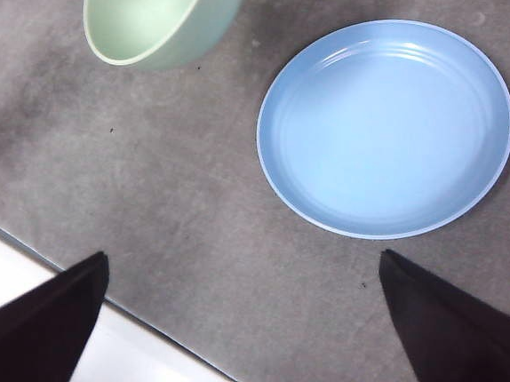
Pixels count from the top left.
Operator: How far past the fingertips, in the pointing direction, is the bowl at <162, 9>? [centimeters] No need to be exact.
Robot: 25 centimeters along the approach axis.
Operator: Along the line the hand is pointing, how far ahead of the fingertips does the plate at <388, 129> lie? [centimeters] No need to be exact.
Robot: The plate at <388, 129>: 23 centimeters.
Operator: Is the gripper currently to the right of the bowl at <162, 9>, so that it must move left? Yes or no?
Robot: Yes
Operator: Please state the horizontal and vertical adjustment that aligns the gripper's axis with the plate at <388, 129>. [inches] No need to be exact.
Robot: You'd move 5 inches to the right and 1 inch down.
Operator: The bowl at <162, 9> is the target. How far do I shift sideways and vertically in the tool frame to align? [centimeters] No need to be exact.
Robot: In the gripper's own frame, pointing the fingers straight at the bowl at <162, 9> calls for a shift of 7 centimeters to the left and 7 centimeters up.
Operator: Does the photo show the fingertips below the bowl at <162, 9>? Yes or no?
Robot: Yes.
